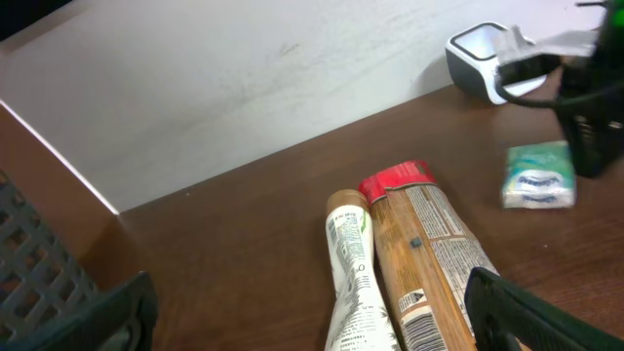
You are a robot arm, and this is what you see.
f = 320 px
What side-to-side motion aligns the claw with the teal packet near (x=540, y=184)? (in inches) Should be 7.9 inches right.
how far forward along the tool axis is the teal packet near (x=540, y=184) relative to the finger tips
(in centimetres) Close to 17.5 centimetres.
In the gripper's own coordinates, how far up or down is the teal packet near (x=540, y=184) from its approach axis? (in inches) It's 2.2 inches down.
